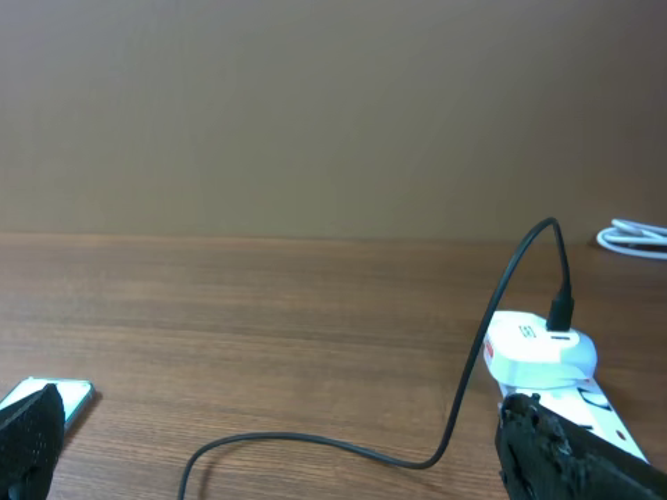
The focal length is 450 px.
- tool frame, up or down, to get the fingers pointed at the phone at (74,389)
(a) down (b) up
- a
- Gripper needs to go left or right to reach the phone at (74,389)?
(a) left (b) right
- a
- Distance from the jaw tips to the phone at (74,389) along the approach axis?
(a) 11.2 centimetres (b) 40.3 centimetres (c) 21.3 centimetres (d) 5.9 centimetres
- c
